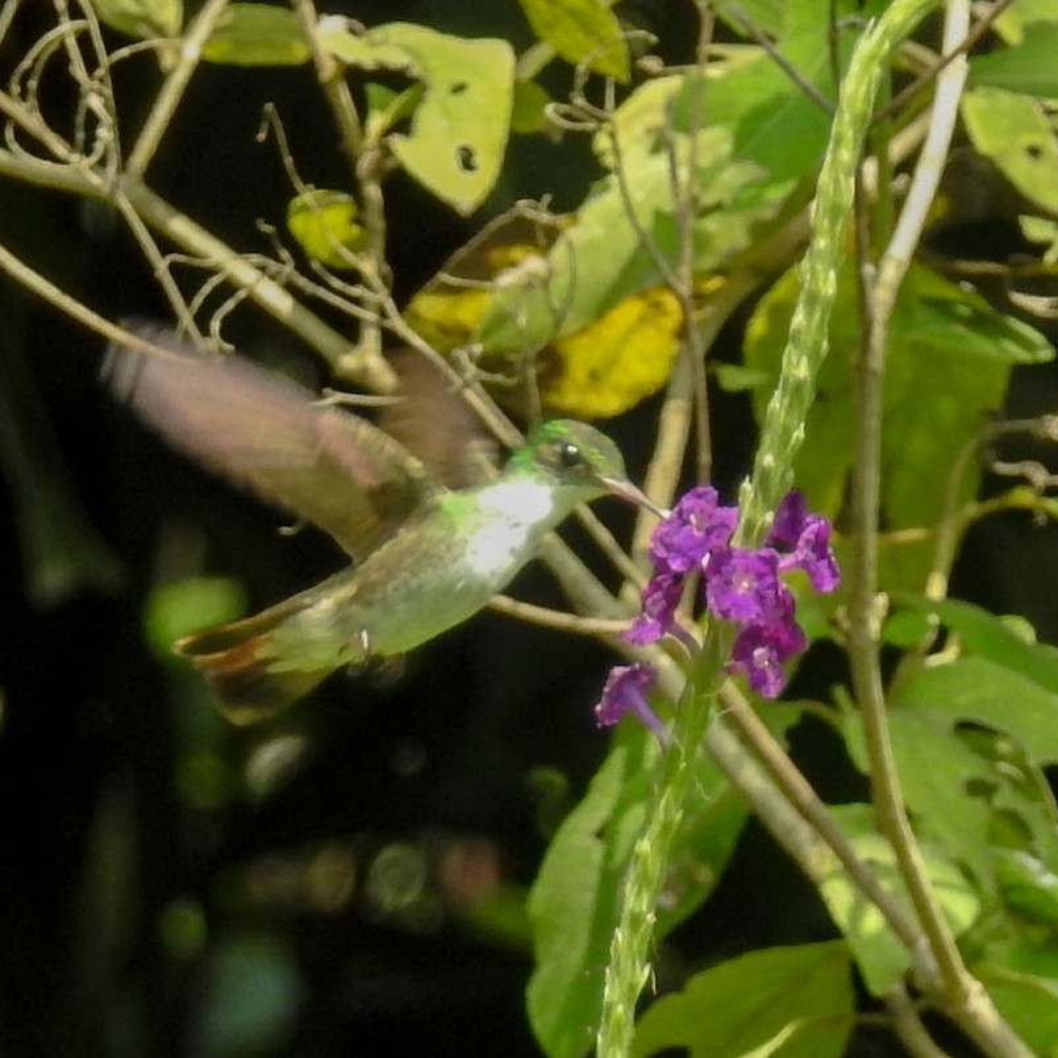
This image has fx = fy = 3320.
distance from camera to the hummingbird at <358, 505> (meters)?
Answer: 0.57 m
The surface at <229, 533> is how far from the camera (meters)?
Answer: 0.85 m
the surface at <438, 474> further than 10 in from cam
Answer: Yes
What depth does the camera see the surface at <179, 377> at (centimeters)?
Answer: 53 cm
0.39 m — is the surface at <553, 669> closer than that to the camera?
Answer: No
